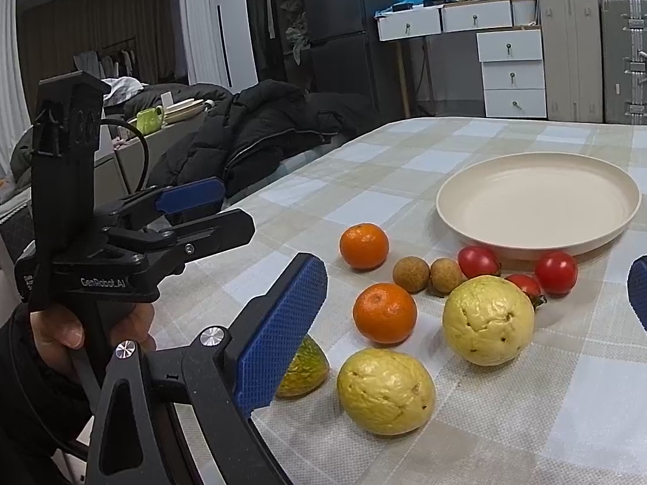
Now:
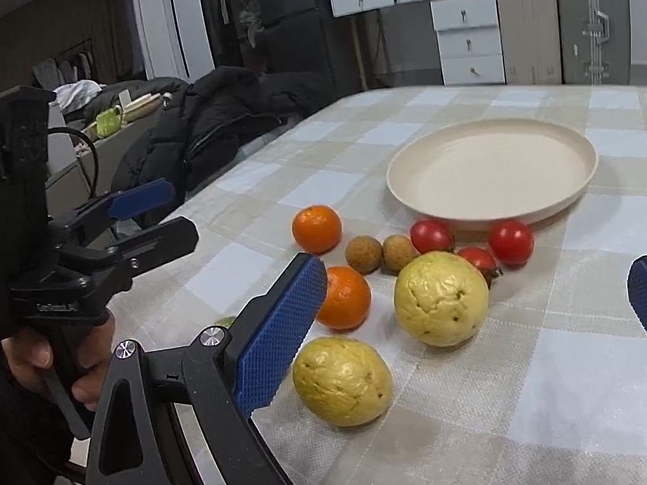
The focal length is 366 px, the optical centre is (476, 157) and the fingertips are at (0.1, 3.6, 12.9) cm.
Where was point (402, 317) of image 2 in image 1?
[451, 335]
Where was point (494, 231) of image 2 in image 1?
[541, 261]
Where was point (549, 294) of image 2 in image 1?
[590, 323]
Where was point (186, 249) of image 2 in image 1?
[241, 242]
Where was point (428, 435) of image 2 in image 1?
[464, 449]
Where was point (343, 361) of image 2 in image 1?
[393, 371]
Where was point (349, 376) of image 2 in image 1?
[397, 387]
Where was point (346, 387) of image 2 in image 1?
[393, 396]
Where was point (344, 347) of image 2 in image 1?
[395, 359]
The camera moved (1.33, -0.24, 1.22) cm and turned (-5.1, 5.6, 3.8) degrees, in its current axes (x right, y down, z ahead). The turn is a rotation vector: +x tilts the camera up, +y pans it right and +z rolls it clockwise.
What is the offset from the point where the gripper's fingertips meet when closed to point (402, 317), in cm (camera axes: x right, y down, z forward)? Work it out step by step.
Match in image 1: (451, 335)
Lens distortion: too large to triangulate
Estimated depth ≈ 18.5 cm
Right of the camera ≈ -4.1 cm
Down from the camera ≈ 8.8 cm
Offset = (right, down, depth) − fingertips = (-4.1, 8.8, 18.5) − (0.1, 3.6, 12.9) = (-4.2, 5.2, 5.6) cm
Between the fingers? no
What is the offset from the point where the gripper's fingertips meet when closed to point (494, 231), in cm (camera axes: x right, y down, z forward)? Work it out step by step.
Match in image 1: (541, 261)
Lens distortion: too large to triangulate
Estimated depth ≈ 25.9 cm
Right of the camera = (x − centre x) × depth / focal length = (494 − 476) × 25.9 / 366 = 1.3 cm
Down from the camera = (y − centre y) × depth / focal length = (231 − 157) × 25.9 / 366 = 5.2 cm
Offset = (right, down, depth) − fingertips = (1.3, 5.2, 25.9) − (0.1, 3.6, 12.9) = (1.2, 1.6, 13.0) cm
Between the fingers? no
